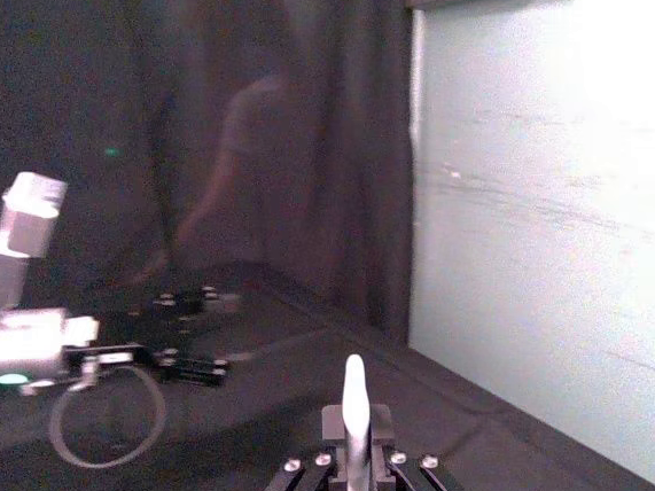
How much farther off is the surface at x=386, y=141 than the surface at x=546, y=46 in centimeters?
=> 21.0 cm
Depth reading at the surface at x=475, y=335 in centimeters?
=> 88.3 cm
Which has the lower depth value, the surface at x=521, y=419 or the surface at x=446, y=46?
=> the surface at x=521, y=419
How far does the camera sit from the surface at x=569, y=255 in centimeters?
=> 70.8 cm
